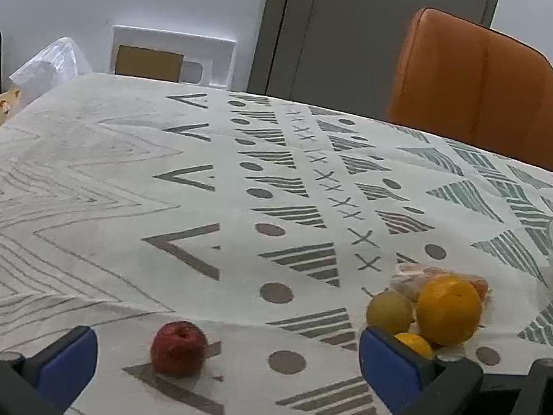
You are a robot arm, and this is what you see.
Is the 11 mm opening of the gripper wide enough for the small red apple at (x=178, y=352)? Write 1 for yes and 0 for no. 0
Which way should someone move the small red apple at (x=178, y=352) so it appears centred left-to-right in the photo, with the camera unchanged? Right
